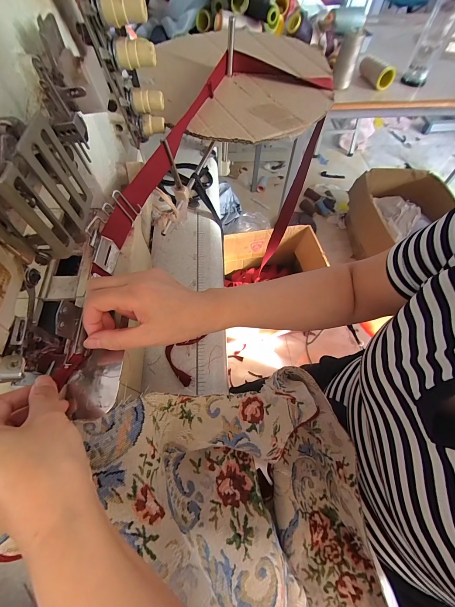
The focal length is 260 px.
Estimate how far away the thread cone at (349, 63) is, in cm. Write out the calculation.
Edges: (355, 31), (337, 90)
Actual size ≈ 14.4 cm
Size in the image = sqrt((355 - 337)^2 + (90 - 31)^2) = 62 px
Depth = focal length * actual size / size in the image = 260 * 14.4 / 62 = 60.4 cm
